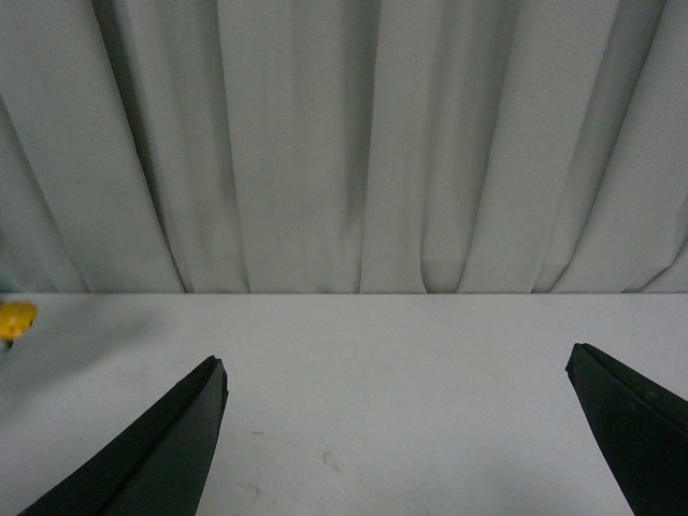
From the wrist camera, does the yellow beetle toy show up left or right of the gripper?
left
how far do I still have to push forward to be even with the yellow beetle toy
~0.197 metres
